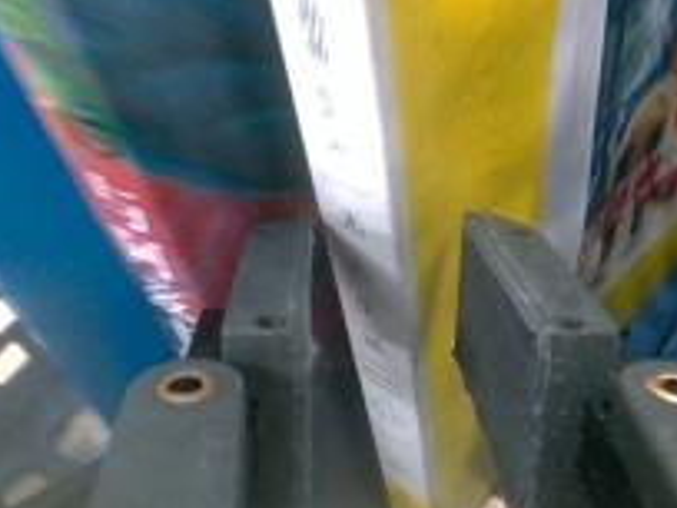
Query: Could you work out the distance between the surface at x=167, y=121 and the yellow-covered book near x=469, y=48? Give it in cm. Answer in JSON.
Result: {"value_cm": 3.6}
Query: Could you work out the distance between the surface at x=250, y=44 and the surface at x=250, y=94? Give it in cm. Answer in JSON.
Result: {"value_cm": 0.6}
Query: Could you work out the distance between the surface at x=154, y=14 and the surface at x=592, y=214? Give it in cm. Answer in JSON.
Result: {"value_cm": 10.1}
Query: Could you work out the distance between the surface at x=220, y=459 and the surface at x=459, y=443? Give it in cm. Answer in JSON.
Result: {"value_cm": 11.0}
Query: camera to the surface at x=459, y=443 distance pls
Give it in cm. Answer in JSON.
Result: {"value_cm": 15.9}
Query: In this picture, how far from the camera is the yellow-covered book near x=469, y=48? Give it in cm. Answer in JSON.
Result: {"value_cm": 7.7}
